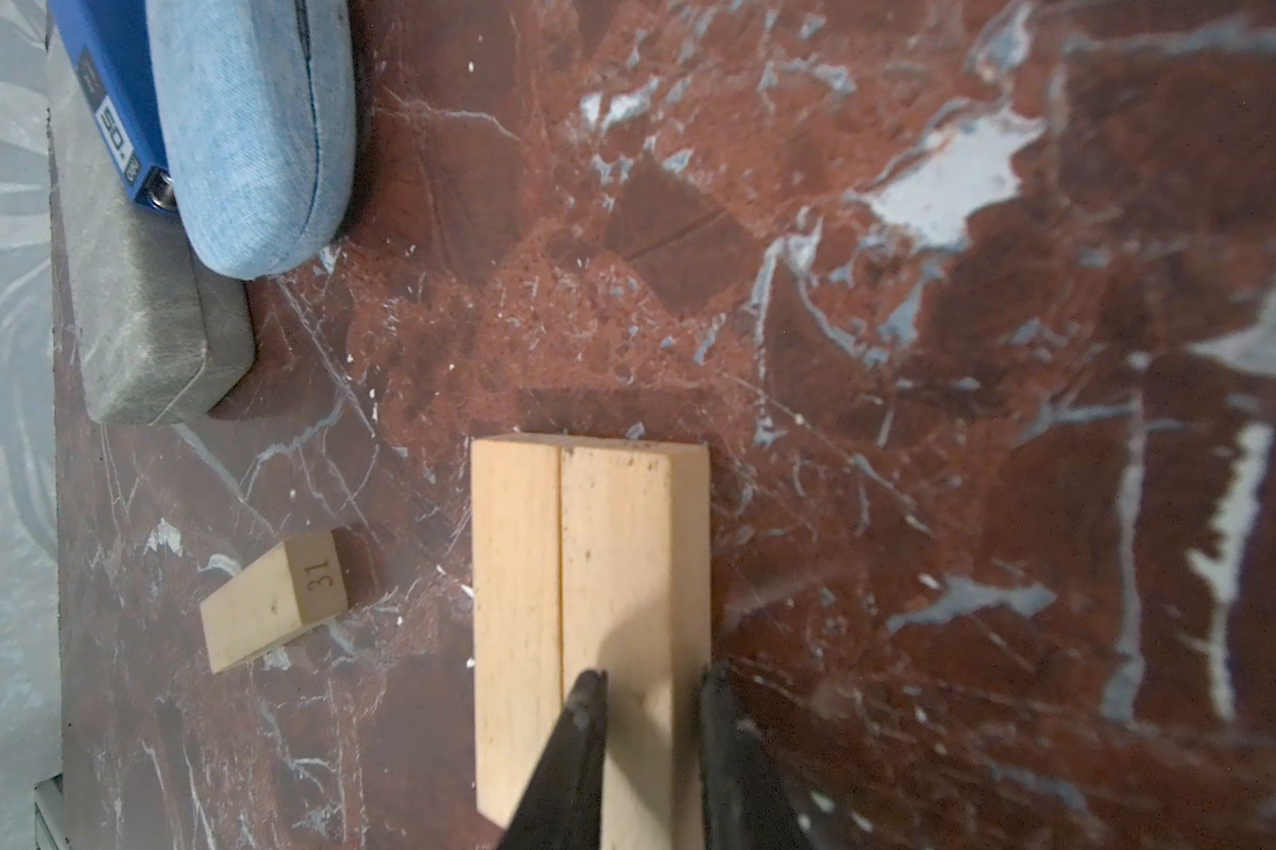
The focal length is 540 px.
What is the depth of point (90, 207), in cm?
20.0
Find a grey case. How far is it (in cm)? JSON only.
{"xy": [166, 334], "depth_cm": 17.9}
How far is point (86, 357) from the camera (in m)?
0.20
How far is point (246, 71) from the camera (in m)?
0.13
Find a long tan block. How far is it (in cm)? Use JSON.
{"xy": [283, 595], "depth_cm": 16.3}
